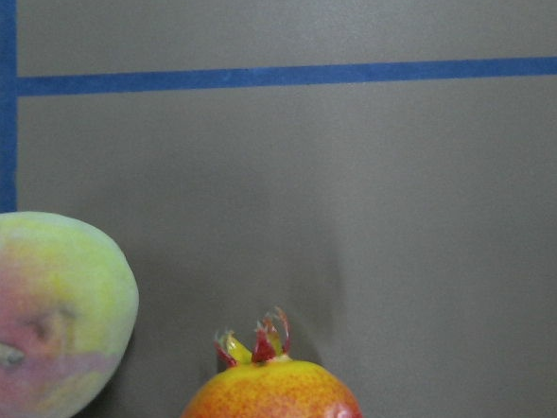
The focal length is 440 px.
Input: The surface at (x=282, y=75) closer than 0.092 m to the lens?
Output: no
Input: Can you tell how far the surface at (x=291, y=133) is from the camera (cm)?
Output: 22.5 cm
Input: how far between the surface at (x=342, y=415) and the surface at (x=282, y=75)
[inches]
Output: 6.3 in
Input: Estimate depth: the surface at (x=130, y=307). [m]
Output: 0.175 m
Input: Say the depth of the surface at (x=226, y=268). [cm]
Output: 21.8 cm
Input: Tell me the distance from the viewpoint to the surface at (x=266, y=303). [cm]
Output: 21.8 cm
